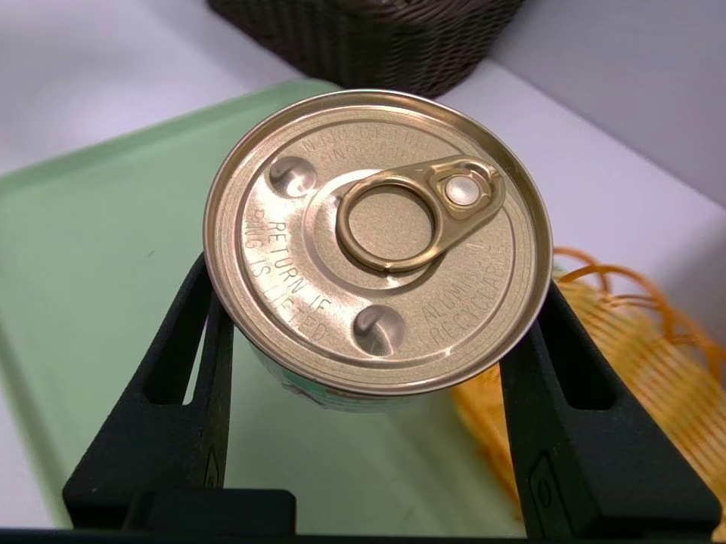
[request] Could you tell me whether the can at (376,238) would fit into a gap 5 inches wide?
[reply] Yes.
